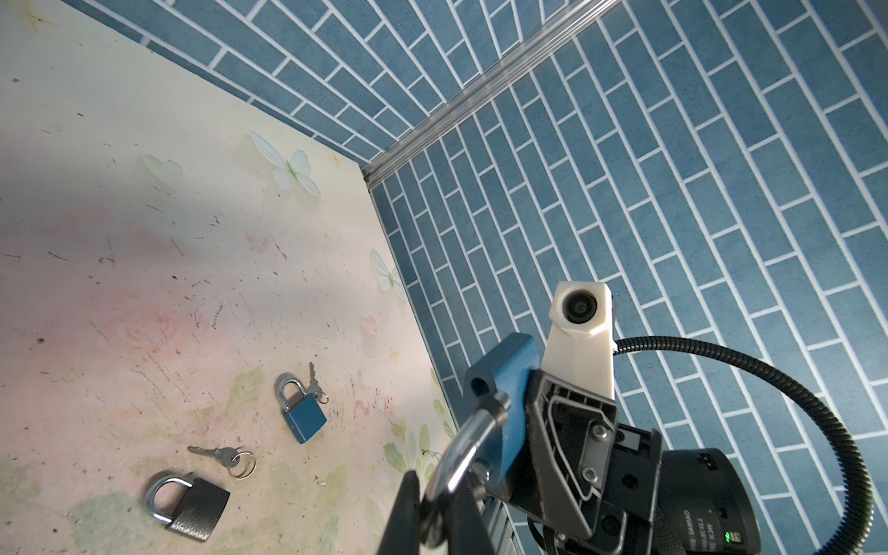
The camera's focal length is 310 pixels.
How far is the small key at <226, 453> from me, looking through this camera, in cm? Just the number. 26.7
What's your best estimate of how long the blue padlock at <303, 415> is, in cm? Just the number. 6.5
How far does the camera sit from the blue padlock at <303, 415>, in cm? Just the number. 33.1
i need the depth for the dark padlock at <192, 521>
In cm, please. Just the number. 22.4
